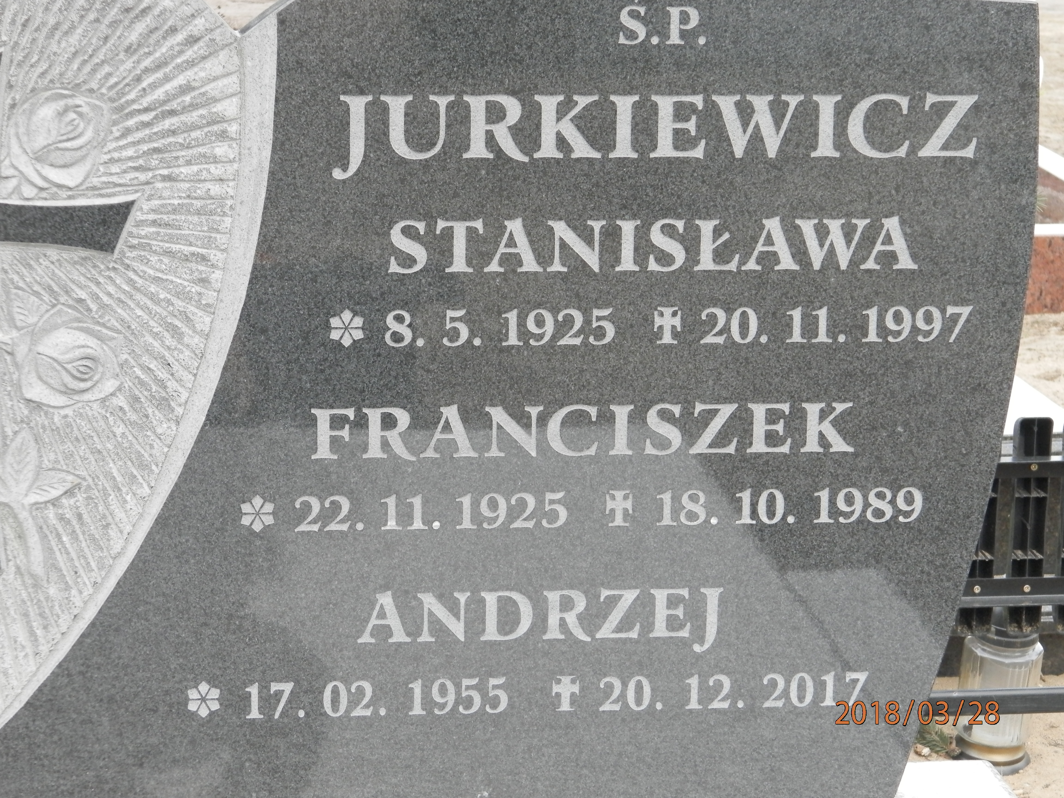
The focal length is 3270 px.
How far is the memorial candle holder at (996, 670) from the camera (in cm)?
393.9
